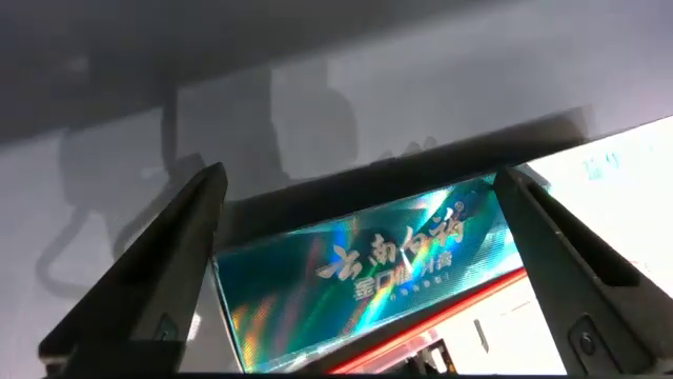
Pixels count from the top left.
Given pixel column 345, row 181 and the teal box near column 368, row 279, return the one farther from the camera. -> pixel column 345, row 181
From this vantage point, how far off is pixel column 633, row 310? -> 7.4 cm
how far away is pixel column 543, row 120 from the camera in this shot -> 19.1 cm
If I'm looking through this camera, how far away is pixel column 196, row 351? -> 14.7 cm
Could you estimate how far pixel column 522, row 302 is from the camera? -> 17.3 cm
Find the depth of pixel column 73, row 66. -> 14.2 cm
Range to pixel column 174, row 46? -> 15.2 cm
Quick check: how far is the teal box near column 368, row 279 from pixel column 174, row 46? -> 13.1 cm
